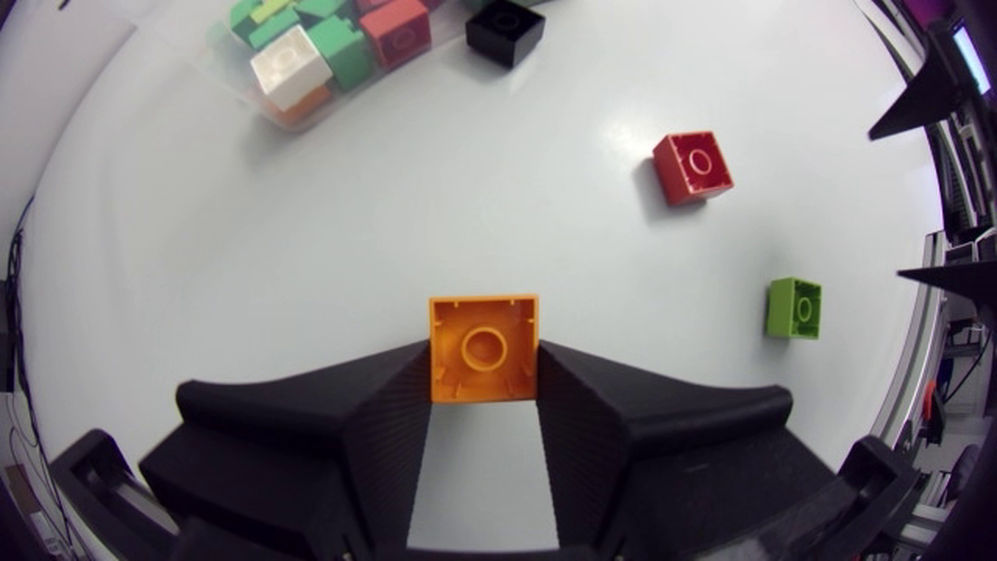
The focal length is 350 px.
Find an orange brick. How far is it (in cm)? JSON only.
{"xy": [485, 348], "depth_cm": 10.2}
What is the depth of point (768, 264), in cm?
15.6
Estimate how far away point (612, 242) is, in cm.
15.8
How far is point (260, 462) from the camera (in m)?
0.035
